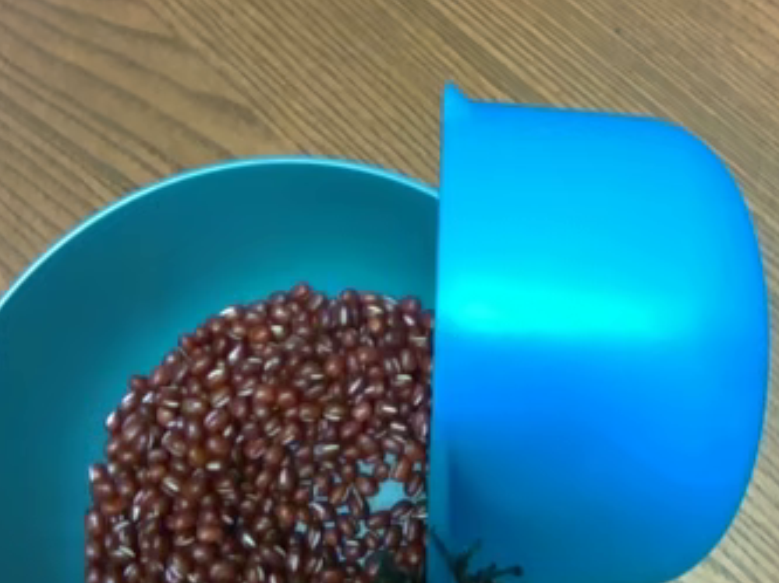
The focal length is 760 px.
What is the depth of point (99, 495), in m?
0.227
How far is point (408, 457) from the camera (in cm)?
23.3
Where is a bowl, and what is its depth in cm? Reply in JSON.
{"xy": [263, 223], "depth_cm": 22.1}
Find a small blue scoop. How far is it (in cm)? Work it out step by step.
Location: (602, 359)
Edge pixels: (439, 338), (769, 348)
Size in pixels = sqrt((769 - 439)^2 + (348 - 338)^2) = 330 px
Real size: about 4.5 cm
Depth = focal length * real size / size in pixels = 760 * 4.5 / 330 = 10.4 cm
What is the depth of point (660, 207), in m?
0.104
